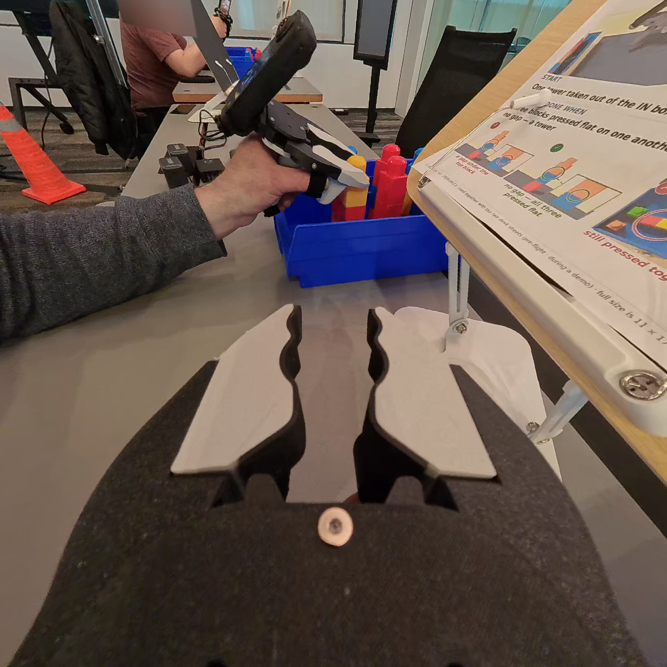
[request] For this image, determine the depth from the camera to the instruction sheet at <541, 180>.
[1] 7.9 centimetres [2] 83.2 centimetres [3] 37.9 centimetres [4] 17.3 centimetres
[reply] 4
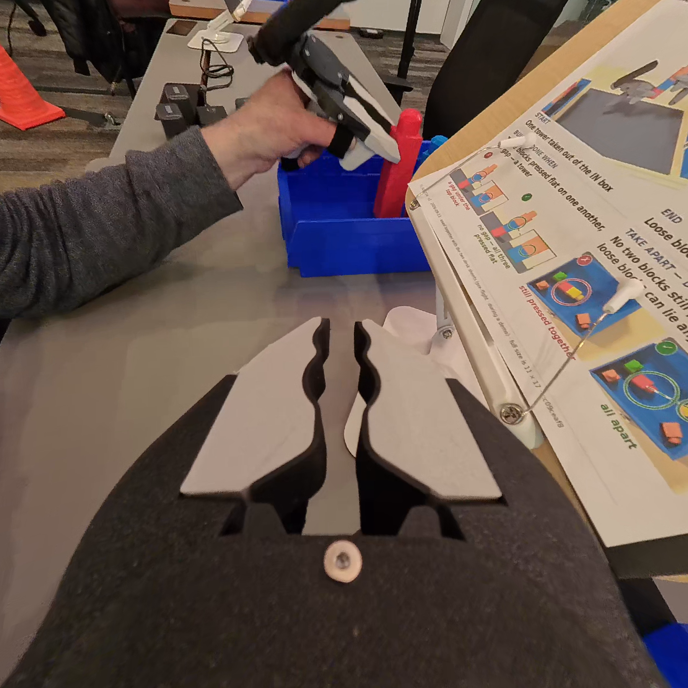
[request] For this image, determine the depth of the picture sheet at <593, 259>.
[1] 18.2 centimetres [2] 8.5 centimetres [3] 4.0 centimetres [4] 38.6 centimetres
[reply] 1
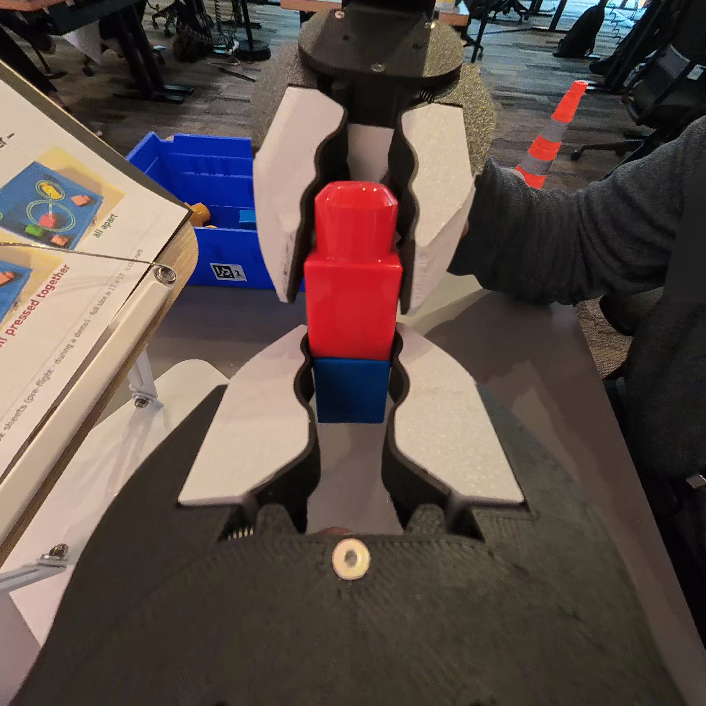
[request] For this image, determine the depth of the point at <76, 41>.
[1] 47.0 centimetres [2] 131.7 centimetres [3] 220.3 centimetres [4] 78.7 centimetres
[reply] 3
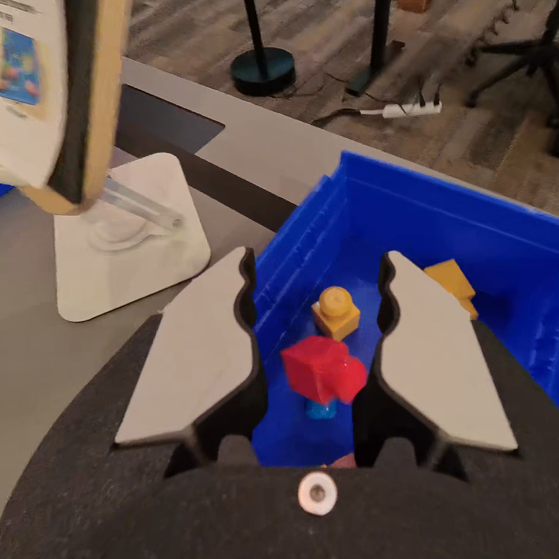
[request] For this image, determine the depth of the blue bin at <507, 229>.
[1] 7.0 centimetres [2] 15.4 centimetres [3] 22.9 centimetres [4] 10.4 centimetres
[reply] 3
